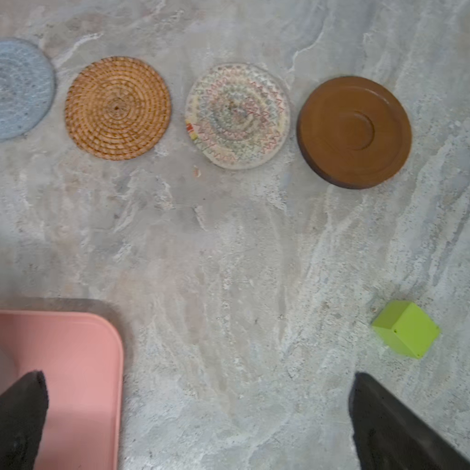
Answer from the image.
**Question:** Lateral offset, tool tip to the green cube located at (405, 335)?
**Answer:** Right 169 mm.

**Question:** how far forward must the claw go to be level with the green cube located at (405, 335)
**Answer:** Around 119 mm.

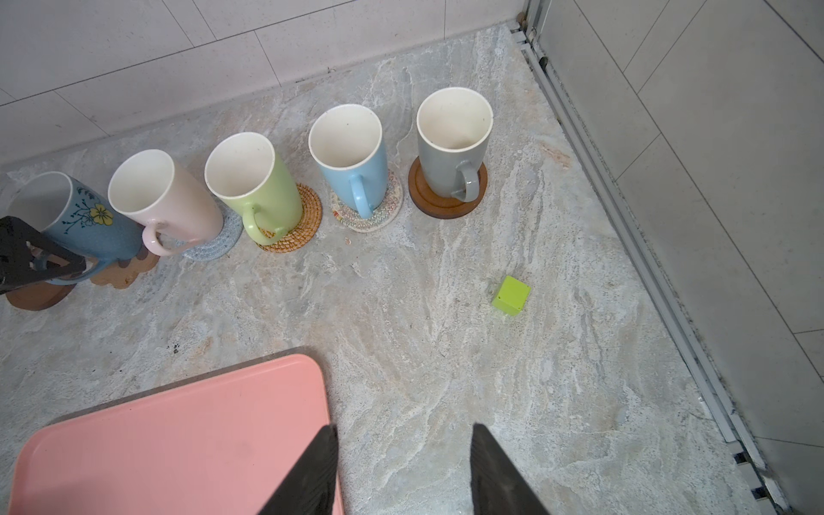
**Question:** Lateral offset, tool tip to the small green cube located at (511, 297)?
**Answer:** Right 125 mm.

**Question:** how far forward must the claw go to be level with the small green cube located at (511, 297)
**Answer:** Around 219 mm.

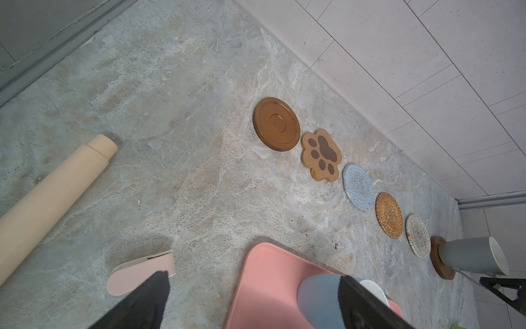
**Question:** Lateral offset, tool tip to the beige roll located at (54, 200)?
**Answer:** Left 201 mm.

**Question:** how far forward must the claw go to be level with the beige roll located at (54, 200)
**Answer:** Around 89 mm.

